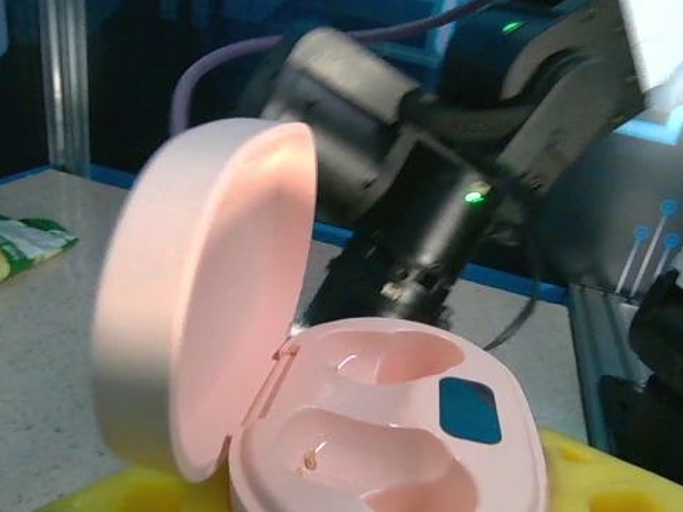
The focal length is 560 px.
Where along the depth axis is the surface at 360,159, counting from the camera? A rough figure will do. 217 mm.
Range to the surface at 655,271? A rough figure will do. 660 mm.
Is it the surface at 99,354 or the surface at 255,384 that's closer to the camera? The surface at 99,354.
